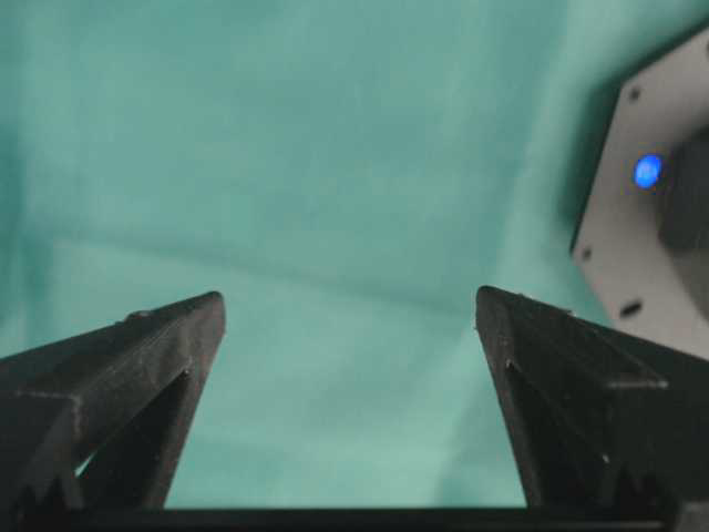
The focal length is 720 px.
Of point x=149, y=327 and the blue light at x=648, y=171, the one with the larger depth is the blue light at x=648, y=171.
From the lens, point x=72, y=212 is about 0.403 metres away.
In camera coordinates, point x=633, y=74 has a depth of 0.355 metres.
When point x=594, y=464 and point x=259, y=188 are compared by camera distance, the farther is point x=259, y=188.
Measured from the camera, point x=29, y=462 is 0.084 metres away.
